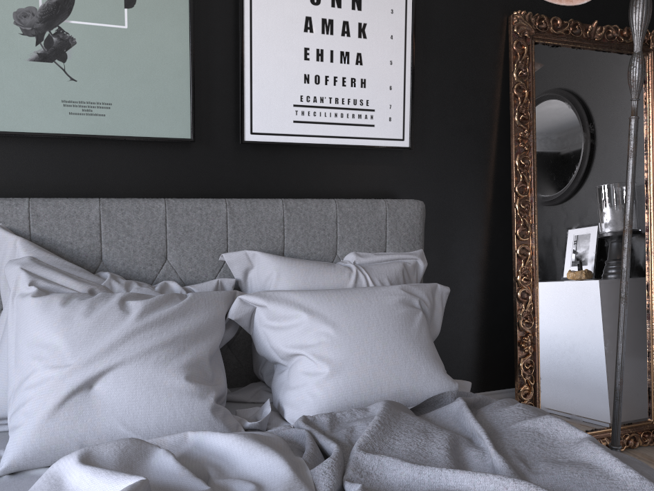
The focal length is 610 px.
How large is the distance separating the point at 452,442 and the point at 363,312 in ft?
1.97

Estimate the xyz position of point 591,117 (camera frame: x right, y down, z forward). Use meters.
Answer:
(1.34, -0.65, 3.11)

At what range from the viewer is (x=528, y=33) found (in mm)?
2924

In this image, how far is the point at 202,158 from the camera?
248 centimetres

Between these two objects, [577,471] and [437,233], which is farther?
[437,233]

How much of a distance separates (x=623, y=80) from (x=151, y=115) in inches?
94.0

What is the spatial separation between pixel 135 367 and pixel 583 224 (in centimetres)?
233

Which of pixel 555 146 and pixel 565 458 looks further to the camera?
pixel 555 146

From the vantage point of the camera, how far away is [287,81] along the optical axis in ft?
8.30

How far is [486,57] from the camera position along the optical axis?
9.60ft

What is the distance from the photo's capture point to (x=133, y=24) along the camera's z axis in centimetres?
230

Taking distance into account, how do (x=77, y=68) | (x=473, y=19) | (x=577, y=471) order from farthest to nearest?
(x=473, y=19)
(x=77, y=68)
(x=577, y=471)

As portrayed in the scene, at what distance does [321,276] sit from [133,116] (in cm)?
93

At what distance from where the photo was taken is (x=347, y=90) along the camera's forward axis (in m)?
2.63

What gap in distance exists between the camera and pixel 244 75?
246 cm

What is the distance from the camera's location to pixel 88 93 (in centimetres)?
226

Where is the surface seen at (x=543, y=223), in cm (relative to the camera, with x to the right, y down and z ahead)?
(106, -11, 300)

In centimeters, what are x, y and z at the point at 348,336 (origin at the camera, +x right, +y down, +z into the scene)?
(7, 29, 197)

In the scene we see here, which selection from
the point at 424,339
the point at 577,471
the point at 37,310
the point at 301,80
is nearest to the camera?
the point at 577,471

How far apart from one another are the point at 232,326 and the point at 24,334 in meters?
0.65

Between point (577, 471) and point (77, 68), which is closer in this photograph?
point (577, 471)

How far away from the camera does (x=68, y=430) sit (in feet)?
5.30

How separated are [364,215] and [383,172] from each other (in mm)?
295
